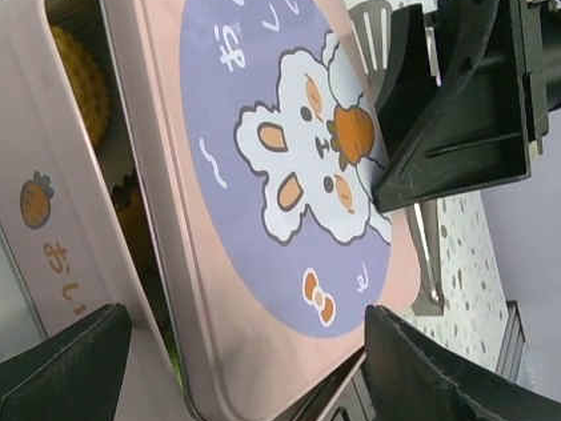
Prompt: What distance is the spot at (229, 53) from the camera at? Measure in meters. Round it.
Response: about 0.18 meters

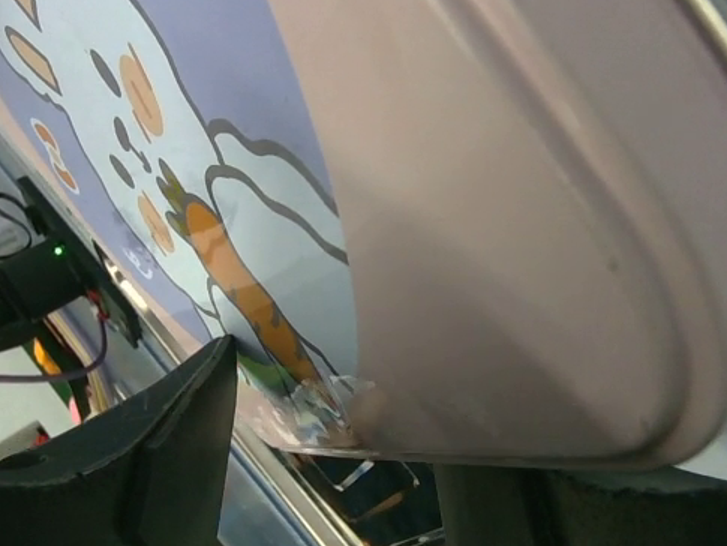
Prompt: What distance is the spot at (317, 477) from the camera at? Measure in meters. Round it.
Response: about 0.36 meters

